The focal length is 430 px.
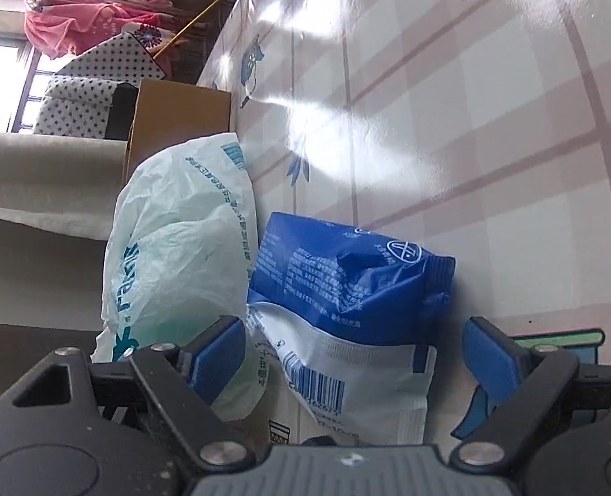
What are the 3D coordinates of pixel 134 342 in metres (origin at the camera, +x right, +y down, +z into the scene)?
(-0.113, 0.062, 0.269)

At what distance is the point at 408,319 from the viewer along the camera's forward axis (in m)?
0.139

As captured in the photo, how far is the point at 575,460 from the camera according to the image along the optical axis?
0.050m

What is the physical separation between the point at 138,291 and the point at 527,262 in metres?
0.230

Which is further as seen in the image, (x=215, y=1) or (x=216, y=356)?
(x=215, y=1)

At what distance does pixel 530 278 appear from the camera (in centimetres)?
13.8

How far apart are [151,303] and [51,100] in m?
1.282

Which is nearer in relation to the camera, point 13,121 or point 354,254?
point 354,254

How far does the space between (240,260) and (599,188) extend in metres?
0.230

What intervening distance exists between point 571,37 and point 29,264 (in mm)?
1222

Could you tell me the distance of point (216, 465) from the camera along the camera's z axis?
57 mm

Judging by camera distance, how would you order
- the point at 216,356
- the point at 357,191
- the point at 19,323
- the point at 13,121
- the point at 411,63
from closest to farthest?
the point at 216,356 → the point at 411,63 → the point at 357,191 → the point at 19,323 → the point at 13,121

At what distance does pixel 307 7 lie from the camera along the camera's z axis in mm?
316

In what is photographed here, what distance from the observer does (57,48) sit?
164.1 centimetres

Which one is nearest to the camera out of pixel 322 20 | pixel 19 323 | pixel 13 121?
pixel 322 20

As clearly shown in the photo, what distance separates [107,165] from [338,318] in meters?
1.123

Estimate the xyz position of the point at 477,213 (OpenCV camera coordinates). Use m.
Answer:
(0.067, -0.013, 0.163)

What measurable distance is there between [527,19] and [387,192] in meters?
0.108

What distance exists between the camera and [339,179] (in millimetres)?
255

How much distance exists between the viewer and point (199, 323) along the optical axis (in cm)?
27.8

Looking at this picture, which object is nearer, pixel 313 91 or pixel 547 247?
pixel 547 247

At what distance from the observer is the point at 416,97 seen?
0.197 metres

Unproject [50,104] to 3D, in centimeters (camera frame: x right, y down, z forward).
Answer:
(-84.0, -44.7, 119.4)
